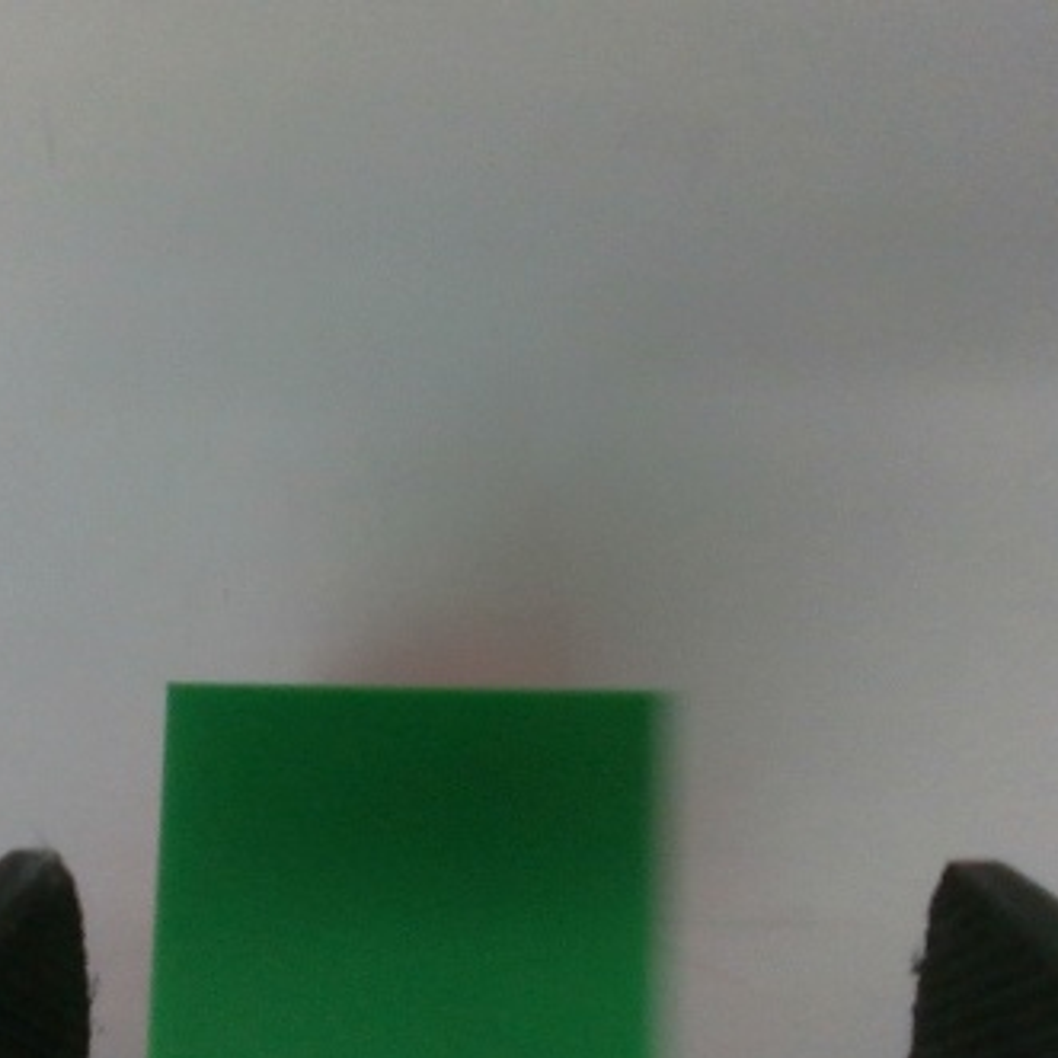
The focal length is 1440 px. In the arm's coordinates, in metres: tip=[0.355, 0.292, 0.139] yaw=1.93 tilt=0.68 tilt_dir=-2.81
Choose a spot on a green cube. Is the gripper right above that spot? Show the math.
Green cube: at (407, 912)
Going straight down, the gripper lands at: (474, 987)
Offset right in the image ≈ -0.006 m
Offset up in the image ≈ 0.007 m
Image right, in the arm's axes = (cos(yaw), sin(yaw)) = (cos(1.93), sin(1.93)) = (-0.352, 0.936)
Image up, in the arm's axes = (-sin(yaw), cos(yaw)) = (-0.936, -0.352)
Move = offset right × image right + offset up × image up = -0.006 × (-0.352, 0.936) + 0.007 × (-0.936, -0.352) = (-0.004, -0.008) m
Goal = tip + move = (0.355, 0.292) + (-0.004, -0.008) = (0.351, 0.284) m
Distance to move = √((-0.004)² + (-0.008)²) = 0.009 m
Lined up (within 0.02 m)? 0.009 < 0.02, so yes
